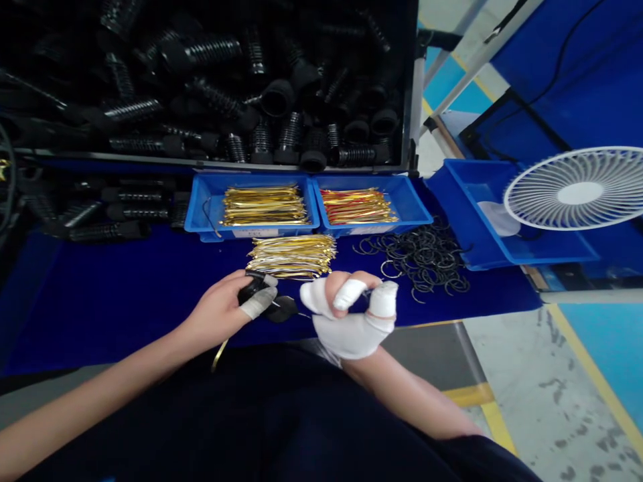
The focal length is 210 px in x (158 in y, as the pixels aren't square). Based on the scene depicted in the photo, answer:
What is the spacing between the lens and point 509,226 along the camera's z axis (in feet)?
1.526

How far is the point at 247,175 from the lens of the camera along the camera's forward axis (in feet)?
1.189

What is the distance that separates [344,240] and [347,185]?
15.1cm

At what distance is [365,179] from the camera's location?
428 mm

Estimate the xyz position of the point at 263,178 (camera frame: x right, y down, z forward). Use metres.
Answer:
(-0.106, -0.152, 0.374)

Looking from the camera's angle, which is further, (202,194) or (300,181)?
(300,181)

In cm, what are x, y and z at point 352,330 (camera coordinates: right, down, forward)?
(3.0, 11.4, 20.5)

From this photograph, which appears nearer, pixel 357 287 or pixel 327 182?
pixel 357 287

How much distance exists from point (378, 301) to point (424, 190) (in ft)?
1.391

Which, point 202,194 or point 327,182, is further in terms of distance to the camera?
point 327,182

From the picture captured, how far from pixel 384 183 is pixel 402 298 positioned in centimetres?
30.1

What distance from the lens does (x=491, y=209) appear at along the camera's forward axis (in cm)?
47.5

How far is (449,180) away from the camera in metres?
0.449

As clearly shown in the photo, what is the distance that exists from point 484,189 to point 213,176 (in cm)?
64.2

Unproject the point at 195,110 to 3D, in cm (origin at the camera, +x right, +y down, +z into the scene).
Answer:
(-17.3, -23.8, 27.1)

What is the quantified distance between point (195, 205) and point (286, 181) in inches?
6.62

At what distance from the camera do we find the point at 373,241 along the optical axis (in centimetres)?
40.7

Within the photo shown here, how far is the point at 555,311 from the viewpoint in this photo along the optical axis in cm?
177.9

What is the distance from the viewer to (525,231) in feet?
1.538

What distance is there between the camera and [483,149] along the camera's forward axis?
0.588 m

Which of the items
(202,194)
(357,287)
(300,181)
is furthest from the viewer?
(300,181)

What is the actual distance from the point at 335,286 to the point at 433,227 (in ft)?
1.087

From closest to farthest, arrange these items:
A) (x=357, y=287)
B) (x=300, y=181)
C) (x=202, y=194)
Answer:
(x=357, y=287) → (x=202, y=194) → (x=300, y=181)
